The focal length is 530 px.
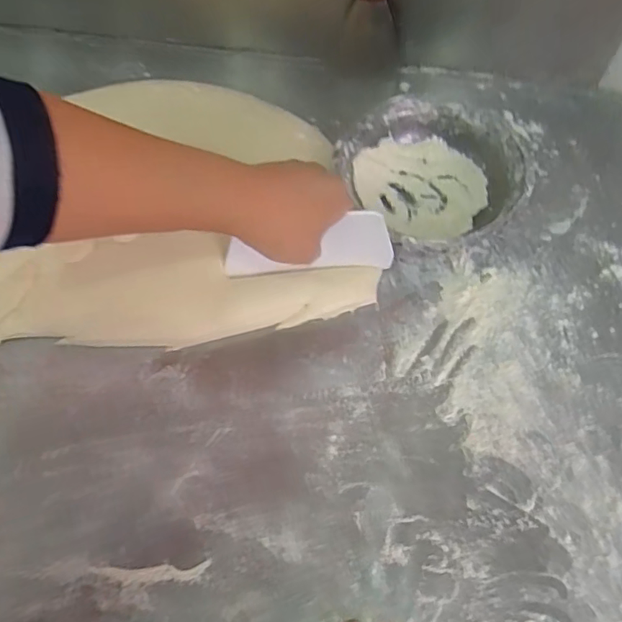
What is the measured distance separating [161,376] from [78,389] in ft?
0.23

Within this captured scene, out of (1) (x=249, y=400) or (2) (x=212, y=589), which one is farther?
(1) (x=249, y=400)

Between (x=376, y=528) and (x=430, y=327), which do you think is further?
(x=430, y=327)

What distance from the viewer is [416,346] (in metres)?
0.47

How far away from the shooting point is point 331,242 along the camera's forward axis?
0.47m

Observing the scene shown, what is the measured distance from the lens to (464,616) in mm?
377

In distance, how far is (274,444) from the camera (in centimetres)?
43.1

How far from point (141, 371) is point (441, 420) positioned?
260mm

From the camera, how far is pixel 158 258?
462 millimetres

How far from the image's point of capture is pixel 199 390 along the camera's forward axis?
0.45 m

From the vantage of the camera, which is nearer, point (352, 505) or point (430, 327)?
point (352, 505)

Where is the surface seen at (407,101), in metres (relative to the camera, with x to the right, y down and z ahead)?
(0.099, -0.217, 0.543)

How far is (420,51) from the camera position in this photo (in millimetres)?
682

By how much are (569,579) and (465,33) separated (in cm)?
62.0

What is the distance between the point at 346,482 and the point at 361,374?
91 mm

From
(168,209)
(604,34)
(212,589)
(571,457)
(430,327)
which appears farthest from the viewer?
(604,34)

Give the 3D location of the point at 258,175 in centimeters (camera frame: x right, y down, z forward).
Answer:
(-3.6, -9.4, 36.4)

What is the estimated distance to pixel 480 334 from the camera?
47.2 centimetres

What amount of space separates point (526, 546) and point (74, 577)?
1.104 feet

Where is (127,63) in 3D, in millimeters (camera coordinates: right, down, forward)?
(-219, -295, 628)

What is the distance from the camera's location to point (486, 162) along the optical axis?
0.54 m

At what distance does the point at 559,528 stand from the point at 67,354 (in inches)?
16.85

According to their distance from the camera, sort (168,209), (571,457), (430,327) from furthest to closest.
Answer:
1. (430,327)
2. (571,457)
3. (168,209)
